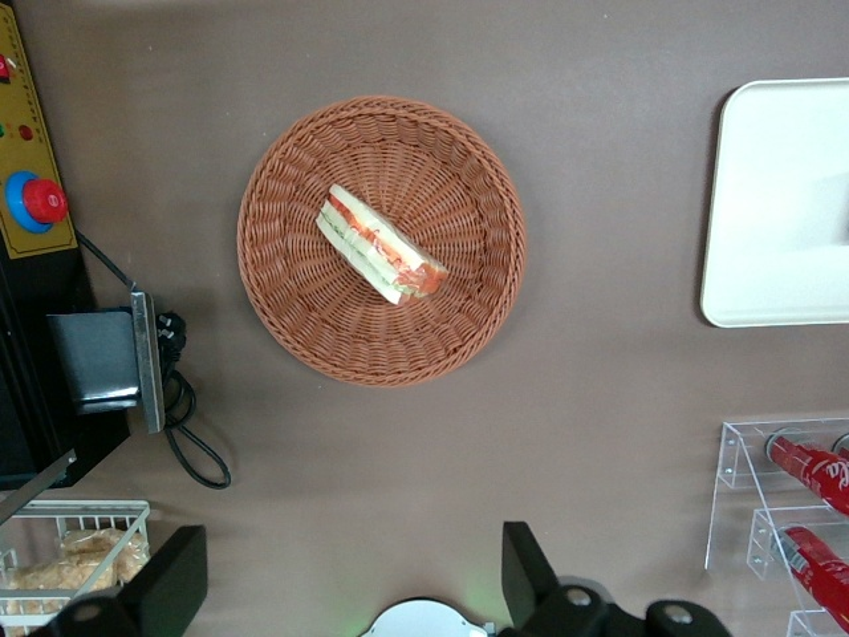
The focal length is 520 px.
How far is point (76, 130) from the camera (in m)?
0.537
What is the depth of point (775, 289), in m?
0.596
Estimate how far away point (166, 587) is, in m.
0.115
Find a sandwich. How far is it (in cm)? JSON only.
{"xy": [381, 244], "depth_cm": 47.0}
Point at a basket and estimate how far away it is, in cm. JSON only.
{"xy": [285, 284], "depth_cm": 56.4}
